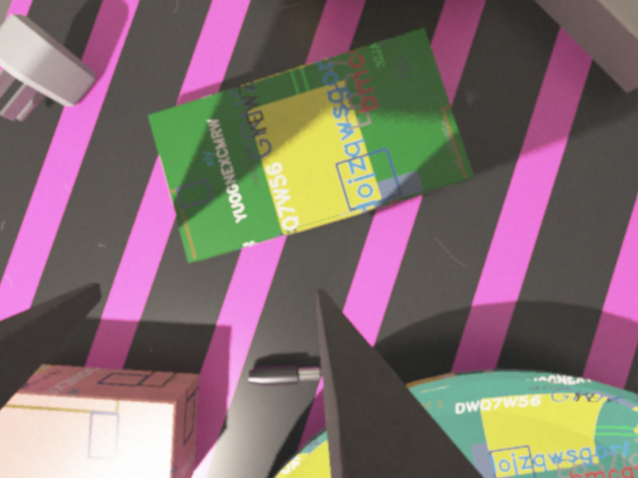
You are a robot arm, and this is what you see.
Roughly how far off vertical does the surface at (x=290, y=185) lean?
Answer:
90°
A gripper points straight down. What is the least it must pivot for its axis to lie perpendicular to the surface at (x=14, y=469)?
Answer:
0°
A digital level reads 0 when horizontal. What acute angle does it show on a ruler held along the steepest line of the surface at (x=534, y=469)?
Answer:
0°
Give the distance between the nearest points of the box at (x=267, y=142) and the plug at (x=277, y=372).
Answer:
5.7 centimetres
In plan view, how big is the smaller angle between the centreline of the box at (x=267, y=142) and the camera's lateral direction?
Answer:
17°
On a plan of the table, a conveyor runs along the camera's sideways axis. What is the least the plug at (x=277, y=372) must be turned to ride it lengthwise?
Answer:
4°
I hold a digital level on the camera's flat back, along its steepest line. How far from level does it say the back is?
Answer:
2°
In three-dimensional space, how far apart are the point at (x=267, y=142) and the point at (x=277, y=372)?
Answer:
10.6 centimetres
